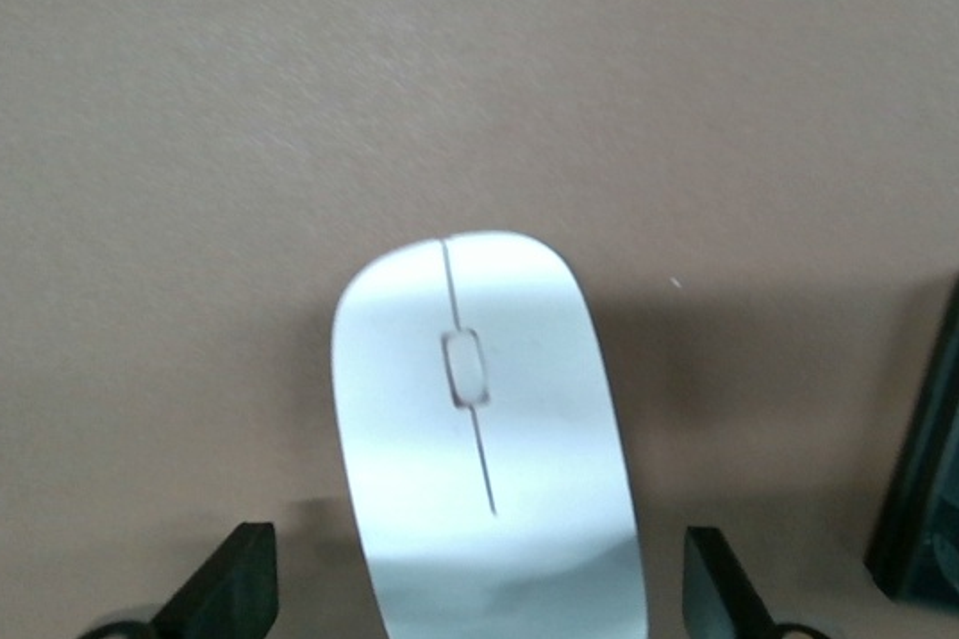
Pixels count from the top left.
Q1. What's the left-right, up-down, front-back correction to get the jaws on the mouse at [486, 454]?
1. right 0.2 cm; down 2.6 cm; back 1.4 cm 2. right 0.2 cm; up 2.6 cm; back 1.4 cm
A1. 2.

